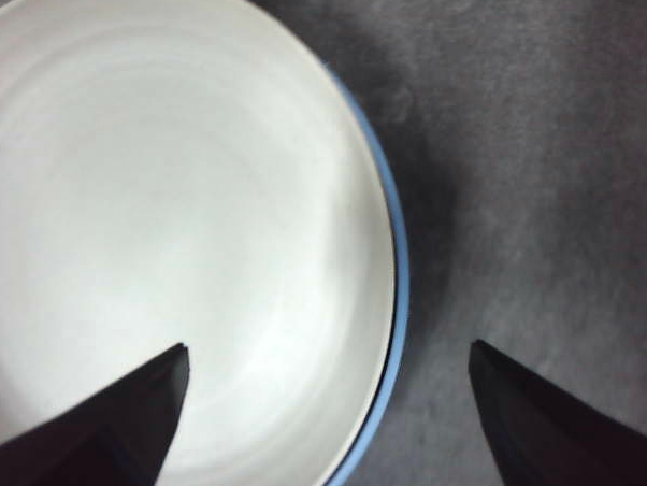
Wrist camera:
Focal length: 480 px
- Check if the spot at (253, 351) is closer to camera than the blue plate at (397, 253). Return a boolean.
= False
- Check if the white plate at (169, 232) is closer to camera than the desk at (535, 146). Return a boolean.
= False
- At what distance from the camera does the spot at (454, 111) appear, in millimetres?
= 170
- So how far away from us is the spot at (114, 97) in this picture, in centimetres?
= 20
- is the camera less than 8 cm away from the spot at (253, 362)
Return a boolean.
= False
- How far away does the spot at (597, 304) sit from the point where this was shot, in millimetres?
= 154
